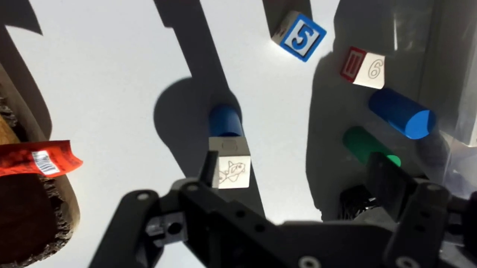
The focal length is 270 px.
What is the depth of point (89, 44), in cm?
23.1
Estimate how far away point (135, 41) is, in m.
0.235
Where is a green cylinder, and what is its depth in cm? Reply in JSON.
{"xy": [365, 144], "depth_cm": 27.9}
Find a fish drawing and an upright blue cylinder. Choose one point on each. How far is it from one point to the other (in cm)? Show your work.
Fish drawing: at (234, 171), depth: about 20.3 cm
Upright blue cylinder: at (224, 121), depth: about 24.0 cm
Offset in the image plane: about 4.0 cm
Depth offset = 24.0 - 20.3 = 3.7 cm
Distance = sqrt(offset in the image plane^2 + depth offset^2) = sqrt(4.0^2 + 3.7^2) = 5.4 cm
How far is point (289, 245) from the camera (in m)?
0.074
